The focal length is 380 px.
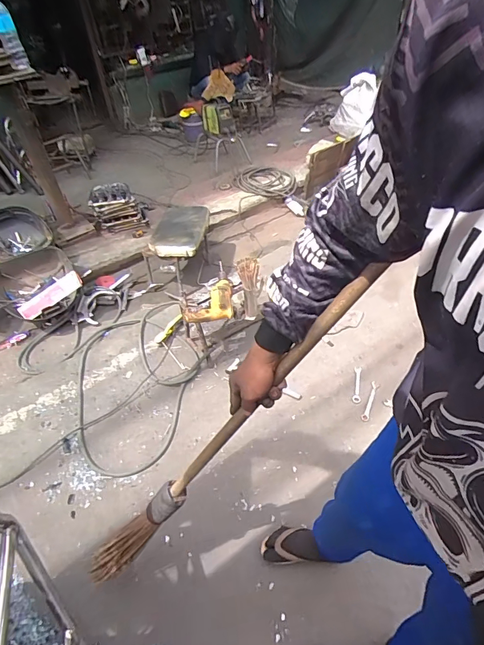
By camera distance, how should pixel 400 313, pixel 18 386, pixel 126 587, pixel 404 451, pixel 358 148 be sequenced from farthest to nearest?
pixel 400 313, pixel 18 386, pixel 126 587, pixel 404 451, pixel 358 148

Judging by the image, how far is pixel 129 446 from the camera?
1333 mm

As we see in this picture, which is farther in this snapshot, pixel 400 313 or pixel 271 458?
pixel 400 313

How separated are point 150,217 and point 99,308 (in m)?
0.723

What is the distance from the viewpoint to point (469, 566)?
32.0cm

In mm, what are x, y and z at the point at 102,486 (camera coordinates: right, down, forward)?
(-450, 529, 1230)

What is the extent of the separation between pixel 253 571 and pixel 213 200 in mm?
2098

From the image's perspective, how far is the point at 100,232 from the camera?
2128 millimetres

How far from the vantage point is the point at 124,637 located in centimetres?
94.8

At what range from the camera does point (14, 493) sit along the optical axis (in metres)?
1.199

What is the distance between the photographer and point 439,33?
0.173 m

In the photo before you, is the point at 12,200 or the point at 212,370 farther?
the point at 12,200

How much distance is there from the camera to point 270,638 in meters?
0.948

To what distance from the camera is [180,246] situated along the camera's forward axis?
1.828 m

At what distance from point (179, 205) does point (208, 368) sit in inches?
52.03

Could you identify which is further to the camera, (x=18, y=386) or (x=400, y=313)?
(x=400, y=313)

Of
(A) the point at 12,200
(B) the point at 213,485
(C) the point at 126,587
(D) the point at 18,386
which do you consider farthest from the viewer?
(A) the point at 12,200

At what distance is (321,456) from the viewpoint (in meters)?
1.288

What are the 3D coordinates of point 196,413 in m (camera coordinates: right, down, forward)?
(-0.173, 0.342, 1.433)

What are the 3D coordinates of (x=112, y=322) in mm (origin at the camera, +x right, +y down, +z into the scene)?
(-634, -1, 1872)

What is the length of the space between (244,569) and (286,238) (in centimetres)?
180.4

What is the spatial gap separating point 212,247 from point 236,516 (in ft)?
5.123

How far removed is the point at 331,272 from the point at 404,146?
0.223m
